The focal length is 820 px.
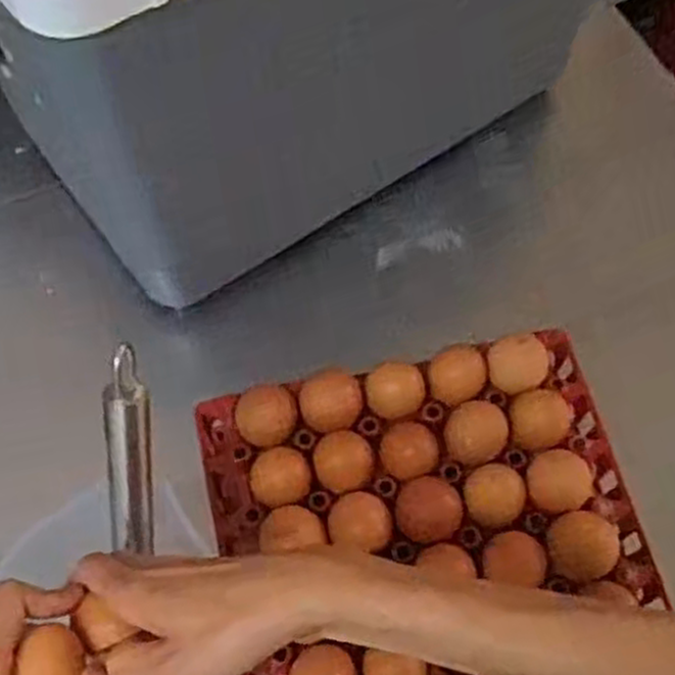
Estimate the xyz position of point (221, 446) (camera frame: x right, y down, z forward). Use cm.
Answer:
(-8.7, 8.2, 60.1)

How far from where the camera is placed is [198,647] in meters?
0.369

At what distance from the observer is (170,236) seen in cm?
67.1

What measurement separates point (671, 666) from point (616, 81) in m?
0.663

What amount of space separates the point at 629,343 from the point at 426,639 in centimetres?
41.9

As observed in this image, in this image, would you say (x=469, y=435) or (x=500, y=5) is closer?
(x=469, y=435)

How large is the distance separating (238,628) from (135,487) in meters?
0.127

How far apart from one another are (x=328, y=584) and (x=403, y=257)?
0.458 meters

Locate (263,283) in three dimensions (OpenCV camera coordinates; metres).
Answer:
(-0.070, -0.050, 0.779)

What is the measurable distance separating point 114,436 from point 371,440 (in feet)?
0.640

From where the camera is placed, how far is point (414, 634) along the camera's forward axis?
363 mm

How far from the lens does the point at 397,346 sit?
784mm

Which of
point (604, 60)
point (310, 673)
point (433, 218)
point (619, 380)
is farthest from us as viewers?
point (604, 60)

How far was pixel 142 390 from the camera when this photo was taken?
0.441 metres

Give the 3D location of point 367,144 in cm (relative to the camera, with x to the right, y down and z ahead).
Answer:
(2.6, -17.4, 76.7)

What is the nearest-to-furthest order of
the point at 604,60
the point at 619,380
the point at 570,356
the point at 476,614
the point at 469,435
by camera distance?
1. the point at 476,614
2. the point at 469,435
3. the point at 570,356
4. the point at 619,380
5. the point at 604,60

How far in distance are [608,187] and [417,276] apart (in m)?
0.226

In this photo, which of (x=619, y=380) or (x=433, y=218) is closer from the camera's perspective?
(x=619, y=380)

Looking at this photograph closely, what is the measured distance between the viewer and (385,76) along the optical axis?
29.64 inches

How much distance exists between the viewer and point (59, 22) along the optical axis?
456mm

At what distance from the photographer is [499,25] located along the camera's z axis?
0.740 metres

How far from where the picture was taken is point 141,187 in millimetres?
615

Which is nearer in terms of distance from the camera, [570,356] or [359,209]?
[570,356]
